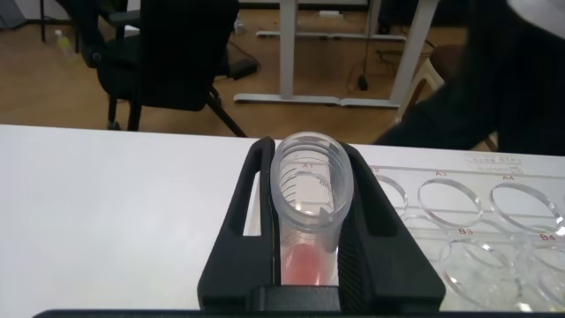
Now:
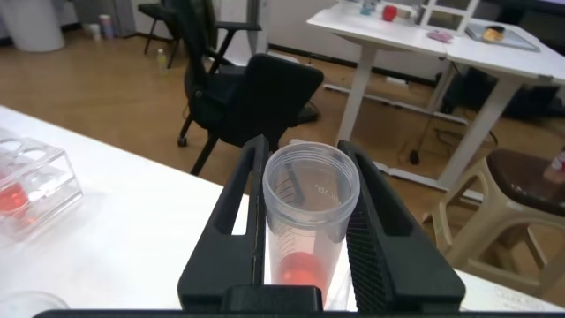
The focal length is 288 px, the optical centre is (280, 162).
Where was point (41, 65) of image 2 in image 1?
out of view
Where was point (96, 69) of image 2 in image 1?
out of view
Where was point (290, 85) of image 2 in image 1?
[203, 20]
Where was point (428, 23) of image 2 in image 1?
out of view
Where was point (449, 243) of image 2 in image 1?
hidden
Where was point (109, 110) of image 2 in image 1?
[18, 115]
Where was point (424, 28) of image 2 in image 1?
out of view
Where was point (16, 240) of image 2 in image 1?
out of view
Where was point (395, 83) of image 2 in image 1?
[328, 16]
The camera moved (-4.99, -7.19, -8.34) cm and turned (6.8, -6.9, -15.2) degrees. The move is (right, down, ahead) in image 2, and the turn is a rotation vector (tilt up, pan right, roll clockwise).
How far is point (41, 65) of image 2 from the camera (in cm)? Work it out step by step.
In image 1: out of view, so can't triangulate
Estimated depth ≈ 221.7 cm
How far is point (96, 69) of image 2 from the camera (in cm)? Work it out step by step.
In image 1: out of view, so can't triangulate
Estimated depth ≈ 226.8 cm
